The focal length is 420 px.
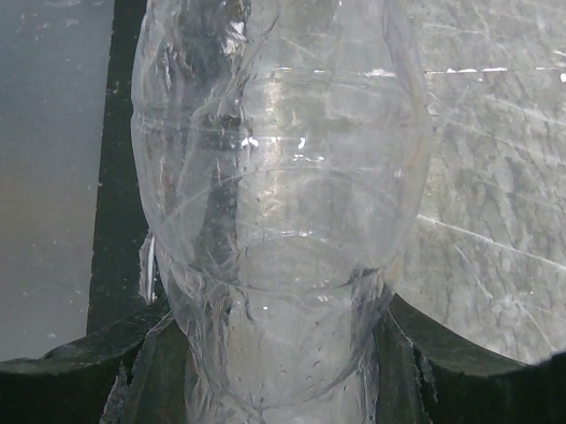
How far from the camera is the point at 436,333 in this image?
86 millimetres

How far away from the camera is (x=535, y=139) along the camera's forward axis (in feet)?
1.016

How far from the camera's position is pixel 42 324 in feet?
1.138

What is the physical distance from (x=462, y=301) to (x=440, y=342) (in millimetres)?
242

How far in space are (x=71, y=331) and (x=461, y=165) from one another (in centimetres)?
33.3

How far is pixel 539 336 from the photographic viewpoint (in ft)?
0.932

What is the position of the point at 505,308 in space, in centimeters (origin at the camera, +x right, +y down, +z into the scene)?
(15.9, 6.9, 29.2)

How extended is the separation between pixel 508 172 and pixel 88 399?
1.051ft

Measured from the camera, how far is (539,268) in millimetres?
292

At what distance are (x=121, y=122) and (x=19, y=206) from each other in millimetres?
115

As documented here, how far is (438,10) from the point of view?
0.342 m

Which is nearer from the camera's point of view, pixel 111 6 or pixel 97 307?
pixel 97 307

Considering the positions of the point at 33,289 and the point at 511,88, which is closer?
the point at 511,88

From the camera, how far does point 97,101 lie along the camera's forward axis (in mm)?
377

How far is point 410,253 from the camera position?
31.0 centimetres

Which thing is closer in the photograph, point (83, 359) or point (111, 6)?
point (83, 359)

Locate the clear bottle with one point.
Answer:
[278, 186]

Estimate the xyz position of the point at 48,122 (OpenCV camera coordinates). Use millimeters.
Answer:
(-206, -78, 382)
